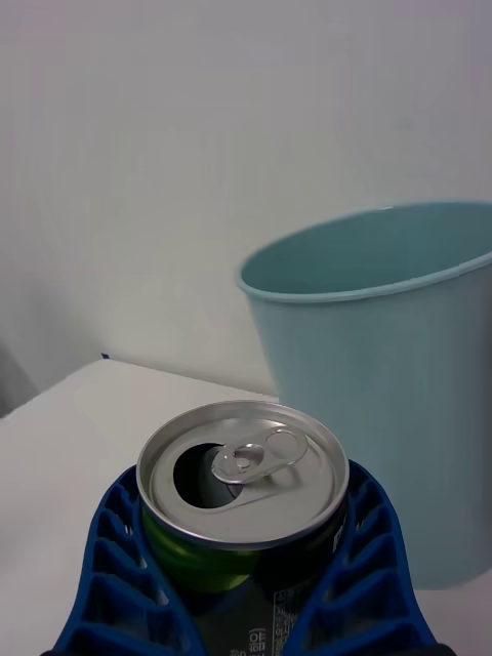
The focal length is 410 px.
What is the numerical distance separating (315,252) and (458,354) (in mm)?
153

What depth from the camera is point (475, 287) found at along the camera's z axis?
0.172 metres

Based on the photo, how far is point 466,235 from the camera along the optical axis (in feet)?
0.866

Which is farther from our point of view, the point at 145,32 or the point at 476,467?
the point at 145,32

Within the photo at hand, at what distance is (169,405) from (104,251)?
0.846 ft

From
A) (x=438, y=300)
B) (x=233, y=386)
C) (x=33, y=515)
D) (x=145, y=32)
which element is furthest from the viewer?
(x=233, y=386)

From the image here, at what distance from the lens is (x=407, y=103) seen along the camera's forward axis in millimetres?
278

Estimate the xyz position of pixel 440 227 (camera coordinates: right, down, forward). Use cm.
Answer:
(13.9, -7.3, 27.9)

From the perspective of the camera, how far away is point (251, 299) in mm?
222

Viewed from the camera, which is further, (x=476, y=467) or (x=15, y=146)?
(x=15, y=146)

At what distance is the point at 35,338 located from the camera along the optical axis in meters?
1.028

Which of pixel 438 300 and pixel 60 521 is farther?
pixel 60 521

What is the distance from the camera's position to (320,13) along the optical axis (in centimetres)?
28.4

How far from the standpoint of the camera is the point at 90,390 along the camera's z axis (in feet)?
2.206

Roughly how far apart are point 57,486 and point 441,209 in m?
0.482

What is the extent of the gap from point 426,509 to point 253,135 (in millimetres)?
326

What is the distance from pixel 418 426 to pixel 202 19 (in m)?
0.366

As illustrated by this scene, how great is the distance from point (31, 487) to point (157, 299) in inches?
11.39

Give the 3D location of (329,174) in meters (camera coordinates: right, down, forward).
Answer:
(0.074, -0.132, 0.338)

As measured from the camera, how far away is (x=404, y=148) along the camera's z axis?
292 mm

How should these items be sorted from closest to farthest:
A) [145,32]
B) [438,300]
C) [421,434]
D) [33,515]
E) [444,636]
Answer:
1. [438,300]
2. [421,434]
3. [444,636]
4. [145,32]
5. [33,515]

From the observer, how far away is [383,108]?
0.288 m

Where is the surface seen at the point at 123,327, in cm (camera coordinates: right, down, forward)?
(-20.4, -0.6, 69.5)
